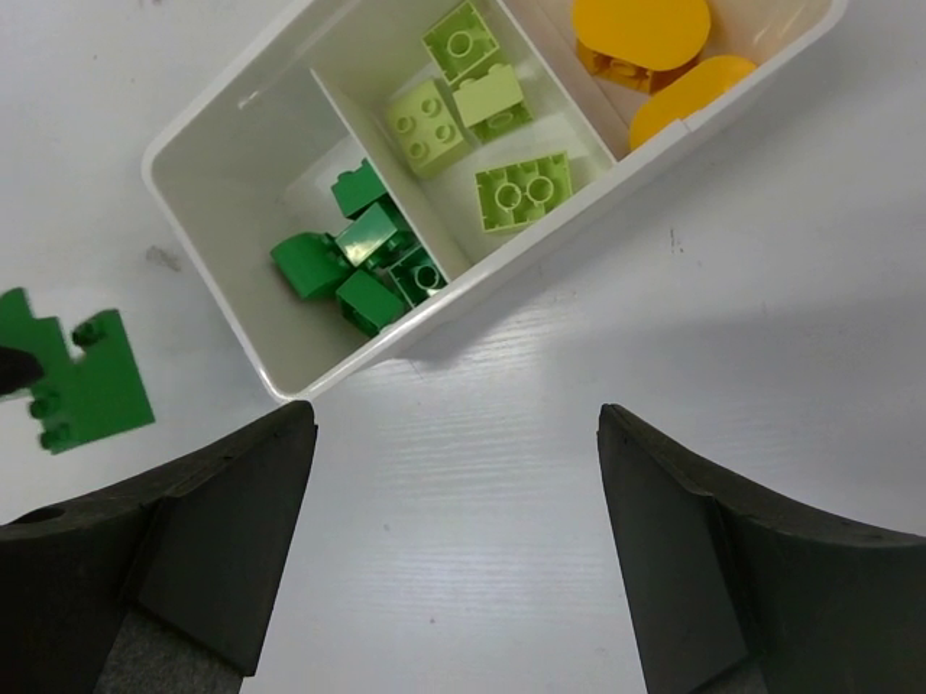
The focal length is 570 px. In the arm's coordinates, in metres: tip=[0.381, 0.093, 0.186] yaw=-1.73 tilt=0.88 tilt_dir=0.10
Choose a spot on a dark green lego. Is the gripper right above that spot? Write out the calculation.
Dark green lego: pixel (310, 260)
Where the gripper would land: (556, 368)
Offset right in the image ≈ -0.121 m
Offset up in the image ≈ 0.056 m
Image right, in the arm's axes = (cos(yaw), sin(yaw)) = (cos(-1.73), sin(-1.73)) = (-0.159, -0.987)
Image up, in the arm's axes = (-sin(yaw), cos(yaw)) = (0.987, -0.159)
Move = offset right · image right + offset up · image up = -0.121 · (-0.159, -0.987) + 0.056 · (0.987, -0.159) = (0.075, 0.111) m
Goal = tip + move = (0.381, 0.093) + (0.075, 0.111) = (0.456, 0.204) m
Length of the move = √(0.075² + 0.111²) = 0.134 m
Lined up (within 0.02 m)? 0.134 ≥ 0.02, so no
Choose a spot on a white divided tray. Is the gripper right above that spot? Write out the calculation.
White divided tray: pixel (242, 172)
Where the gripper would land: (556, 368)
Offset right in the image ≈ -0.163 m
Offset up in the image ≈ 0.106 m
Image right, in the arm's axes = (cos(yaw), sin(yaw)) = (cos(-1.73), sin(-1.73)) = (-0.159, -0.987)
Image up, in the arm's axes = (-sin(yaw), cos(yaw)) = (0.987, -0.159)
Move = offset right · image right + offset up · image up = -0.163 · (-0.159, -0.987) + 0.106 · (0.987, -0.159) = (0.131, 0.144) m
Goal = tip + move = (0.381, 0.093) + (0.131, 0.144) = (0.512, 0.237) m
Length of the move = √(0.131² + 0.144²) = 0.195 m
Lined up (within 0.02 m)? 0.195 ≥ 0.02, so no
